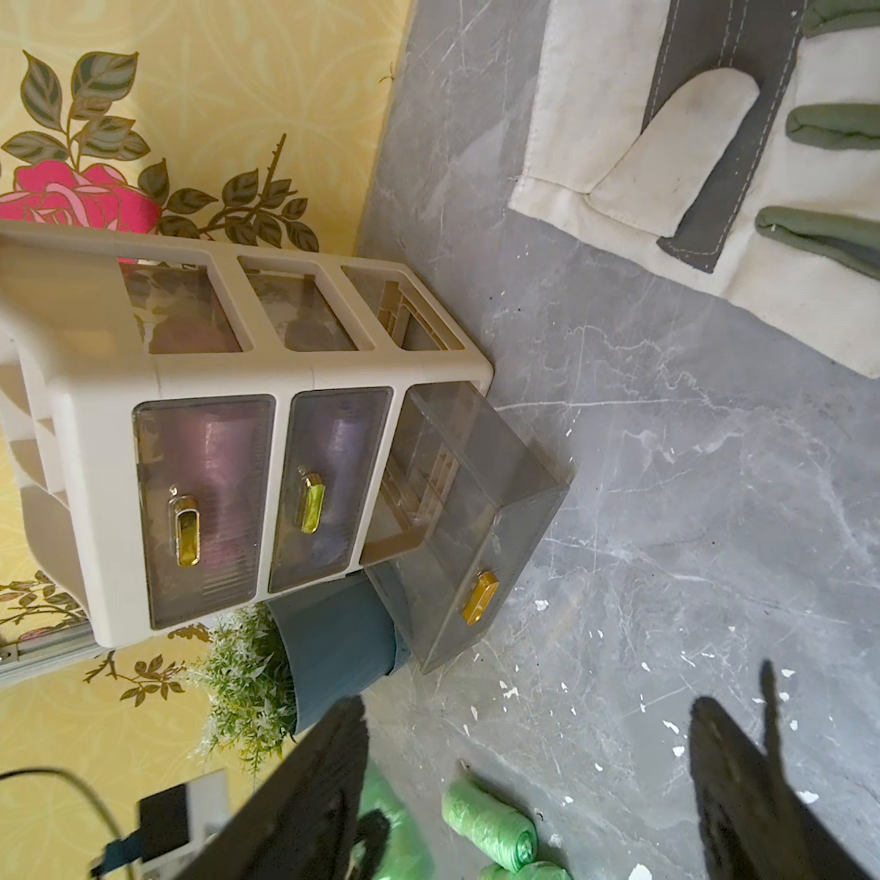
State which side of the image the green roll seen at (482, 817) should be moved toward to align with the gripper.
Right
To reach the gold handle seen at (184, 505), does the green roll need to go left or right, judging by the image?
Left
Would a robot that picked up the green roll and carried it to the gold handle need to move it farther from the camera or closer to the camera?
Closer
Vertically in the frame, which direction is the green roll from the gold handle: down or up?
Down
